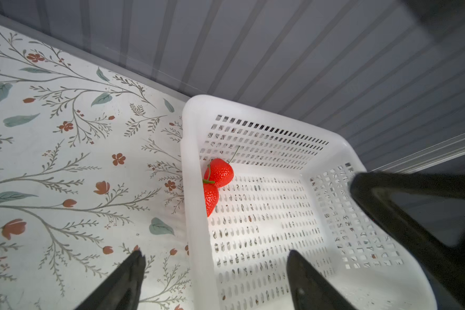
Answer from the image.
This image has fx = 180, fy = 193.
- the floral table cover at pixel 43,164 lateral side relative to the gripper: Left.
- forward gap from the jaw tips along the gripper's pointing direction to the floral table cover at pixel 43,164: 4 inches.
